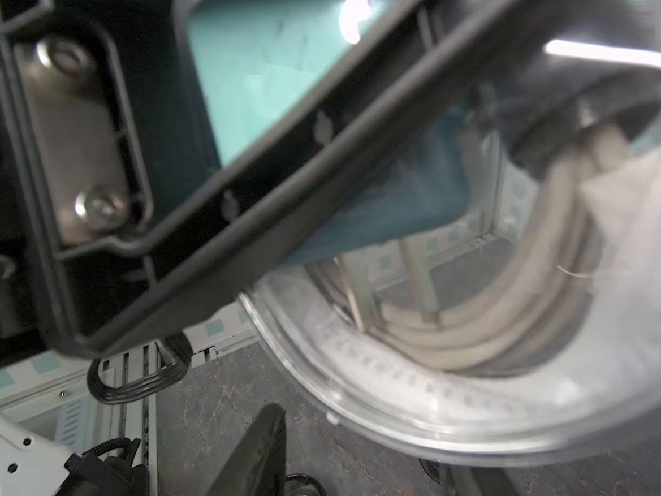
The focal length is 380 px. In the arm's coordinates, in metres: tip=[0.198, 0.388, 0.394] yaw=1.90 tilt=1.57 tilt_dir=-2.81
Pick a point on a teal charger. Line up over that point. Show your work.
Teal charger: at (268, 63)
Where the gripper would land: (358, 432)
Gap right in the image ~ -0.007 m
Gap up in the image ~ -0.005 m (measured in the arm's xy plane; from this camera angle, the point appears above the landing spot)
Image right, in the arm's axes = (cos(yaw), sin(yaw)) = (cos(1.90), sin(1.90)) = (-0.323, 0.946)
Image up, in the arm's axes = (-sin(yaw), cos(yaw)) = (-0.946, -0.323)
Move = gap right * image right + gap up * image up = -0.007 * (-0.323, 0.946) + (-0.005) * (-0.946, -0.323) = (0.007, -0.005) m
New position = tip + move = (0.198, 0.388) + (0.007, -0.005) = (0.205, 0.383) m
Length of the move = sqrt(0.007**2 + (-0.005)**2) = 0.009 m
Lined up before moving (within 0.02 m)? 0.009 < 0.02, so yes
